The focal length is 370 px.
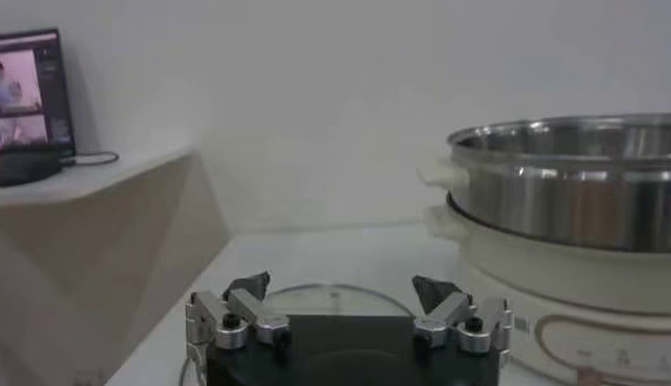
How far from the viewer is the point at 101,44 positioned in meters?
0.747

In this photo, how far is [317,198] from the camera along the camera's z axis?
79.5 centimetres

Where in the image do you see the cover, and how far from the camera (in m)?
(338, 298), 0.548 m

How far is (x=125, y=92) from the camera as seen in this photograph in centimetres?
77.1

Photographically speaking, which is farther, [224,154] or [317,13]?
[224,154]

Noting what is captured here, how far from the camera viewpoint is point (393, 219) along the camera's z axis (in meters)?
0.786

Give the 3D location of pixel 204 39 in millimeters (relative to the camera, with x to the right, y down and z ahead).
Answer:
(-263, -305, 724)

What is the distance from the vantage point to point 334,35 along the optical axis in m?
0.694

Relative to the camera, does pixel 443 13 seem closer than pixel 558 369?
No

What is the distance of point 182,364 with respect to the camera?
17.81 inches

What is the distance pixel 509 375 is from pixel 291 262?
1.284 feet

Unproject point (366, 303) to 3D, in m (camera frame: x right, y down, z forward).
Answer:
(0.044, 0.157, 0.526)

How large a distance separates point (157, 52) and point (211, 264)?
44.7cm

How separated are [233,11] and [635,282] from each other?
73.2cm

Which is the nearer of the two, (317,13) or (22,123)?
(317,13)

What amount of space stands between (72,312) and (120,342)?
14.5 cm

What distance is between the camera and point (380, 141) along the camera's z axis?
744 mm

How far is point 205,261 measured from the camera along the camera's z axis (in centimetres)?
85.9
